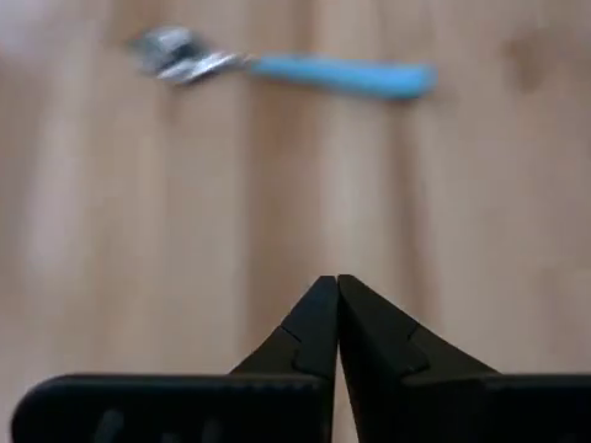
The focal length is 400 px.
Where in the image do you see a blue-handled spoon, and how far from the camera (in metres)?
(291, 70), 0.208 metres

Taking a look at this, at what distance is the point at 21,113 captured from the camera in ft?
0.721

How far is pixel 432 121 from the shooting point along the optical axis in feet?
0.667

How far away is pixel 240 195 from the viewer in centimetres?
19.9

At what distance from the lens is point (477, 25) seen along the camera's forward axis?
0.714 ft

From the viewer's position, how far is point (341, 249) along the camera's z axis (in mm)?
188

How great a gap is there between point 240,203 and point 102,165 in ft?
0.250

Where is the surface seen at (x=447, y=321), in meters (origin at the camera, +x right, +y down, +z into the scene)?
(0.068, 0.045, 0.176)

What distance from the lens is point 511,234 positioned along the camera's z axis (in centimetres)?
18.5

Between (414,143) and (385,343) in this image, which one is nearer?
(385,343)

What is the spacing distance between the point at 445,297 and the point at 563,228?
66 mm

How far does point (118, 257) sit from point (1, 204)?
7.1 centimetres

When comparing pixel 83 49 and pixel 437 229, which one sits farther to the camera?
pixel 83 49

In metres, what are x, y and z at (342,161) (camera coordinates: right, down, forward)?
(0.024, -0.030, 0.200)

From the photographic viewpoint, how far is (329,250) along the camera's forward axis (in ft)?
0.618

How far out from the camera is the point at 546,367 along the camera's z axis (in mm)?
168

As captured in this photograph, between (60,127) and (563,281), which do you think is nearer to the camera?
(563,281)

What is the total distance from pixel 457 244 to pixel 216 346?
121mm
